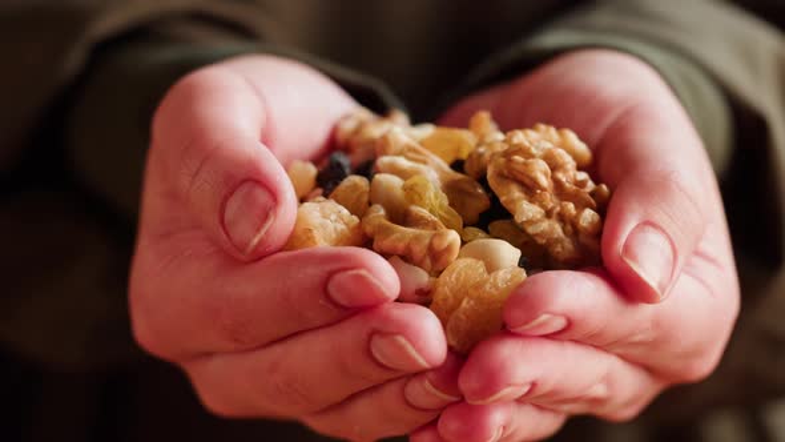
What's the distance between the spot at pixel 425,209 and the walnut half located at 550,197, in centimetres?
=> 3.2
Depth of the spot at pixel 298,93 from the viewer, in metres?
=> 0.380
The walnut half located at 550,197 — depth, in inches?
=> 12.5
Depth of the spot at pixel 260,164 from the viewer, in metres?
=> 0.292
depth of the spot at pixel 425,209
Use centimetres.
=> 31.5
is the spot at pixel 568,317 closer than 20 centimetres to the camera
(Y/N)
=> N
